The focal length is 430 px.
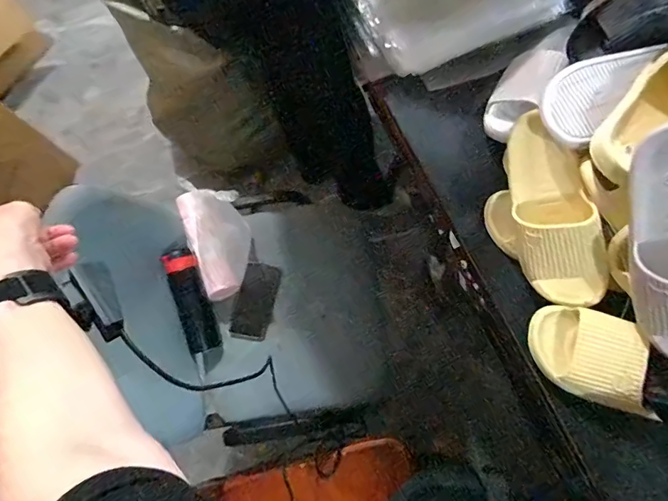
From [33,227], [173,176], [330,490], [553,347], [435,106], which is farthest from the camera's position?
[173,176]

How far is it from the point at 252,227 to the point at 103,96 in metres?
1.350

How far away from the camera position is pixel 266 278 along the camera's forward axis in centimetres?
98.3

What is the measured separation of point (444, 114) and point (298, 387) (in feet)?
2.073

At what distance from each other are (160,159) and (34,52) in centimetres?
71.1

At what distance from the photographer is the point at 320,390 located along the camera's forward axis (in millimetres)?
937

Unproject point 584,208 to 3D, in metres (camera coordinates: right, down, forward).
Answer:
(0.321, -0.054, 0.523)

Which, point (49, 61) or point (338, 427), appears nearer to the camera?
point (338, 427)

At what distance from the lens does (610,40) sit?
595mm

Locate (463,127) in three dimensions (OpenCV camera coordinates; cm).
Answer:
(22.1, -21.1, 71.5)

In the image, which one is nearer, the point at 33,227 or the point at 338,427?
the point at 33,227

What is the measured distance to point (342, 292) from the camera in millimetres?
938

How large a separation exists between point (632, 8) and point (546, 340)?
1.576 feet

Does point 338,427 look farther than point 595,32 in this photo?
Yes

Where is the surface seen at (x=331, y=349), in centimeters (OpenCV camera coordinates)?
(-0.3, 21.7, 94.8)

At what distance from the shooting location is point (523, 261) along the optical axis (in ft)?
1.873

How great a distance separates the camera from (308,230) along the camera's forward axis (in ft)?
3.119

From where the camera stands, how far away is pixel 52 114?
2003 millimetres

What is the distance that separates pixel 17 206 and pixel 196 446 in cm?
62.5

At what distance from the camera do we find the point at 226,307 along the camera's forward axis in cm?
97.2

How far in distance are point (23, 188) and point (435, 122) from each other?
4.519ft

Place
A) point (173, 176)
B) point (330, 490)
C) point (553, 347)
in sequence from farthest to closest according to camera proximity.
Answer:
point (173, 176)
point (330, 490)
point (553, 347)

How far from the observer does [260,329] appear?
0.971 m
